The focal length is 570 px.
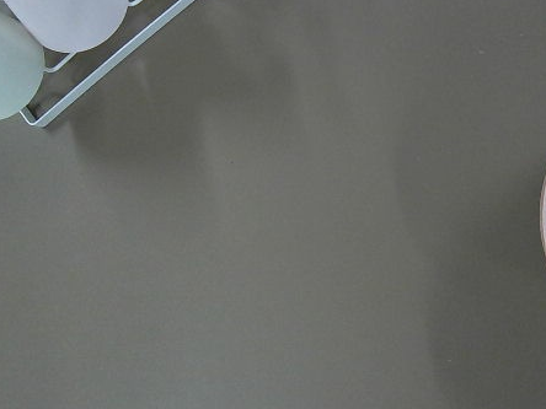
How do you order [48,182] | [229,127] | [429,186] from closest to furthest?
[429,186]
[229,127]
[48,182]

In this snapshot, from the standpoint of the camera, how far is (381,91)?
443mm

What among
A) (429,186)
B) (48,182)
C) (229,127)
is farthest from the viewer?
(48,182)

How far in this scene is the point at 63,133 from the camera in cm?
49.6

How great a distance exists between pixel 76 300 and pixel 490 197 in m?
0.348

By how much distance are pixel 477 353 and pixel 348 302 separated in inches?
4.11

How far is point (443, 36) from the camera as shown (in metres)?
0.433

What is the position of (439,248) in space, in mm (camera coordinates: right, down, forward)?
(128, 34, 436)

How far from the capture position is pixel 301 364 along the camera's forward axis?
45.8 cm

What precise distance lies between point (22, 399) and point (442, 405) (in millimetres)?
350

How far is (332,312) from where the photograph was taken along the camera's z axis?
17.82 inches

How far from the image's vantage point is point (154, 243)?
481mm

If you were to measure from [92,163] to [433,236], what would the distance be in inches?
11.29

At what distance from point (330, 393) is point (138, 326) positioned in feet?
0.546

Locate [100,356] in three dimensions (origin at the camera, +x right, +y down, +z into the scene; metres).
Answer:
(-0.144, 0.127, 0.491)

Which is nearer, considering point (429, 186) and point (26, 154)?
point (429, 186)

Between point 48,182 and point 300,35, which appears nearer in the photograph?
point 300,35

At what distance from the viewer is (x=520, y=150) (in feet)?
1.389

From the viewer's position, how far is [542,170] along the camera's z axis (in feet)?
1.380

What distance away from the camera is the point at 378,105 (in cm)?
44.4

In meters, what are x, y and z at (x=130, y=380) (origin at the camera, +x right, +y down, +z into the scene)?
(-0.117, 0.146, 0.486)

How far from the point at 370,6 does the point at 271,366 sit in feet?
0.975

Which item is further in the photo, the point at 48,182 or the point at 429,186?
the point at 48,182
